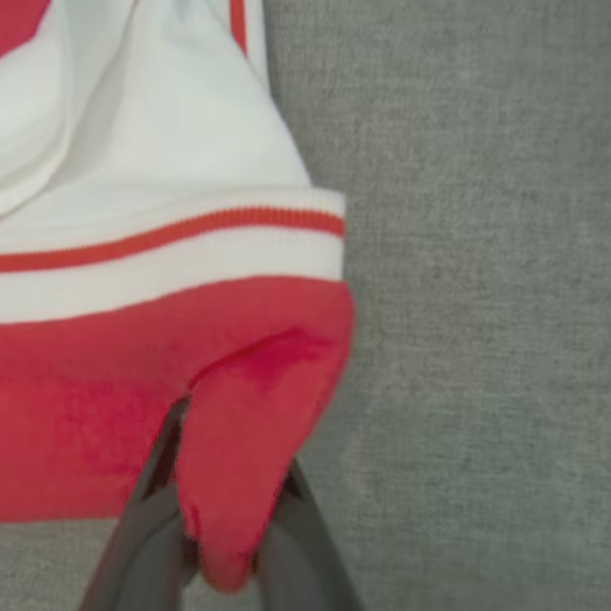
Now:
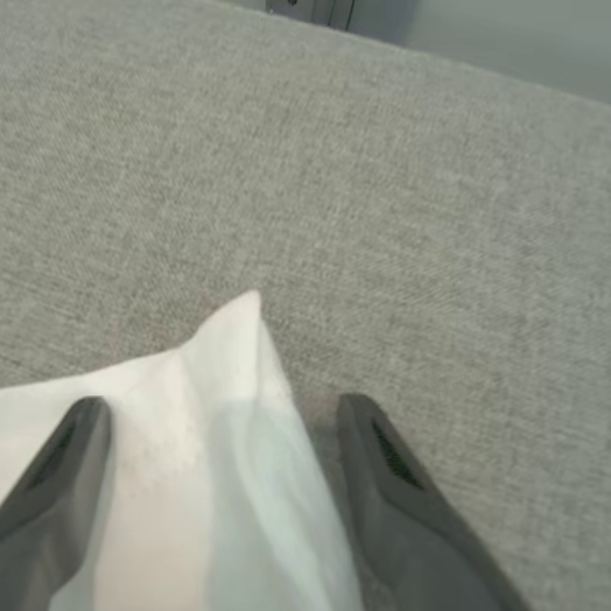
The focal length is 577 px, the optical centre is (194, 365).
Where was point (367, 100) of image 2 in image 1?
out of view
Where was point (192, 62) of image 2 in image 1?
out of view
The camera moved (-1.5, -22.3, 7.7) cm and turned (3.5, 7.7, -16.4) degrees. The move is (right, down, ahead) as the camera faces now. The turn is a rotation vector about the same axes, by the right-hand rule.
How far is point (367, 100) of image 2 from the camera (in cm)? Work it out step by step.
Same point in image 1: out of view, so can't triangulate
Depth by eye ≈ 13.8 cm
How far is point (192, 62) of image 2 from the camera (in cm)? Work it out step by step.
Same point in image 1: out of view, so can't triangulate
Depth by eye ≈ 14.3 cm
